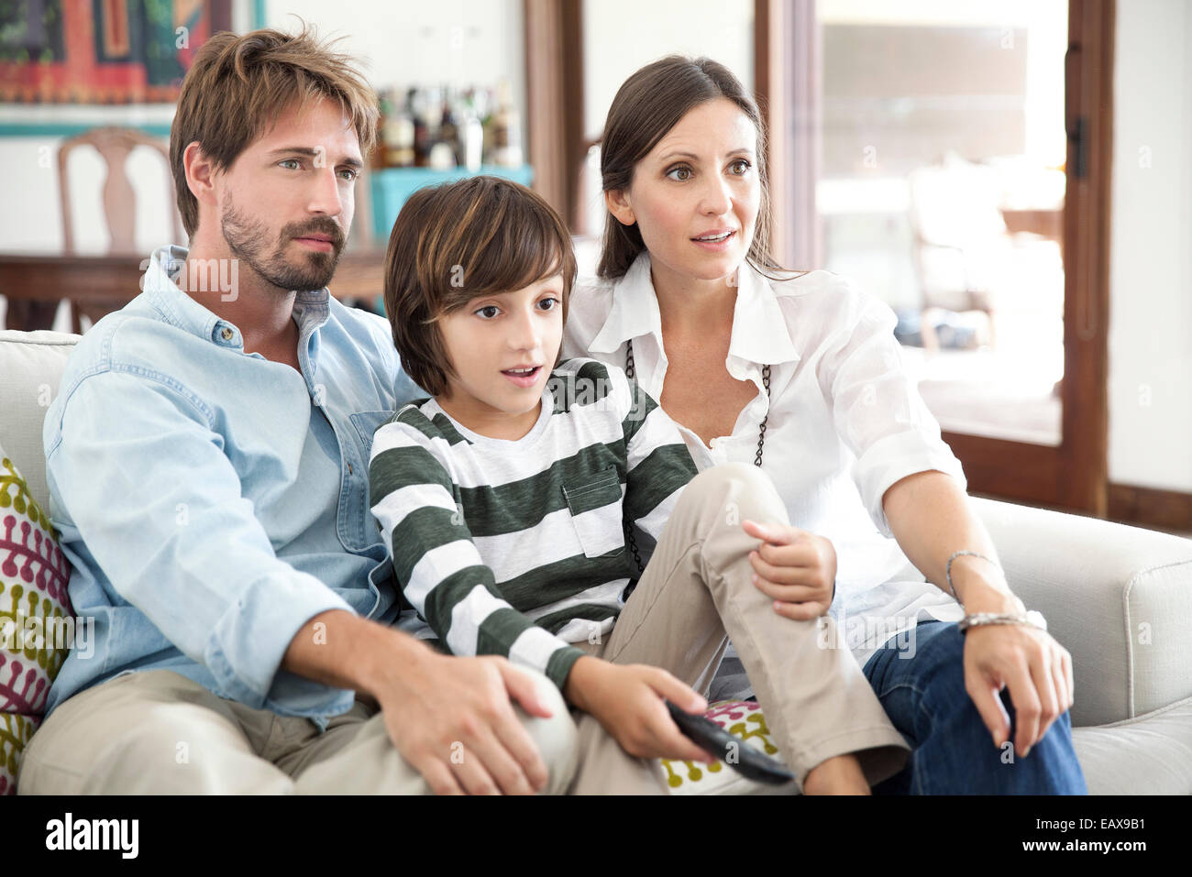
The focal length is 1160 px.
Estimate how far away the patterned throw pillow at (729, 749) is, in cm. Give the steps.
Edge pixels: (665, 703), (792, 783)
Real size ≈ 15.1 cm
Size in pixels = √((792 - 665)² + (783 - 703)²) = 150 px
Distance = focal length × real size / size in pixels = 1160 × 15.1 / 150 = 116.8 cm
